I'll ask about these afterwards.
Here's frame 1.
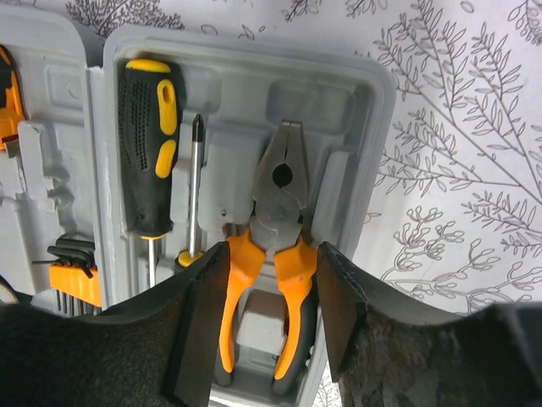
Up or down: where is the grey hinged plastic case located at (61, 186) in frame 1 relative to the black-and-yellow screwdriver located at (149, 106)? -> down
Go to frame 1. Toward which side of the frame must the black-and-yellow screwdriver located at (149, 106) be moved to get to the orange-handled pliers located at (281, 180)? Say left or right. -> right
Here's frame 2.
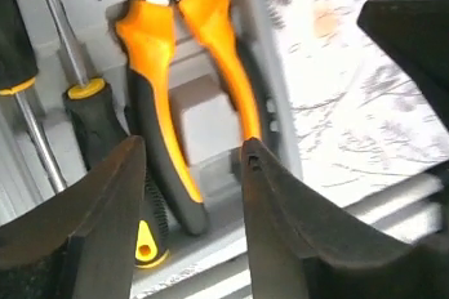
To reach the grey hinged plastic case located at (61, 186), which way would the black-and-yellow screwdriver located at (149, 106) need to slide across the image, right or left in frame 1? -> left
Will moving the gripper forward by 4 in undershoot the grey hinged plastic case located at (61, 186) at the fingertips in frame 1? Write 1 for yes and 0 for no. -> 0
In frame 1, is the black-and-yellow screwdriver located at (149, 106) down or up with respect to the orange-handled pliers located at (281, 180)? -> up
